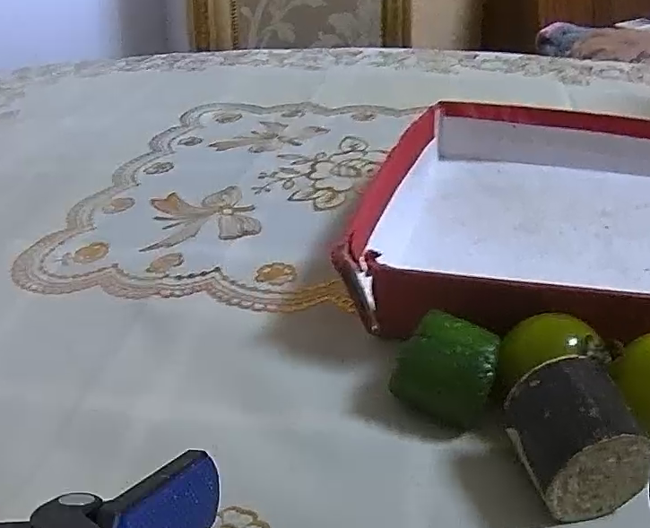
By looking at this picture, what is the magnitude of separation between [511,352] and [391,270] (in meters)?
0.050

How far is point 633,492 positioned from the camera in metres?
0.162

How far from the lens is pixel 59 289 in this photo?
11.39 inches

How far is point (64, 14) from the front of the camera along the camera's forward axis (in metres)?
0.900

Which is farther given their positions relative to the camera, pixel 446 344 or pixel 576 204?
pixel 576 204

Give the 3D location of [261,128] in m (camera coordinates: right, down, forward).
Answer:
(-0.047, -0.096, 0.472)

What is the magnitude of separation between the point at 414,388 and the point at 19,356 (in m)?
0.156

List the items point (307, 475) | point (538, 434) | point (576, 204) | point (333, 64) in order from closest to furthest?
point (538, 434) < point (307, 475) < point (576, 204) < point (333, 64)

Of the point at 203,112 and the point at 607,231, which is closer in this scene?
the point at 607,231

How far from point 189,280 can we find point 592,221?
19.6 cm

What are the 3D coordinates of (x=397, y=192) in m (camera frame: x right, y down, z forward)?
(0.033, -0.033, 0.309)

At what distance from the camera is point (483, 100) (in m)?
0.519

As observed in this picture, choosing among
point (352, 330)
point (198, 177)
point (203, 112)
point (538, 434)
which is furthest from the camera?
point (203, 112)

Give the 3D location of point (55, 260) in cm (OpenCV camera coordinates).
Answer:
(-13.4, -0.3, 31.3)

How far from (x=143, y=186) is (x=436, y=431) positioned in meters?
0.254

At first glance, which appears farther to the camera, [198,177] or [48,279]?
[198,177]

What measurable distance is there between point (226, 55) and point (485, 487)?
0.622 meters

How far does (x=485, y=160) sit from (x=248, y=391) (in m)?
0.228

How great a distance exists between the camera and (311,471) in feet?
0.621

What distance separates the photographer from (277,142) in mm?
440

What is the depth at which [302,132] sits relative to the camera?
45.9cm

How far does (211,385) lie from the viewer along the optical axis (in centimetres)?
22.7

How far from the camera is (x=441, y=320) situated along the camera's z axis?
20.7cm
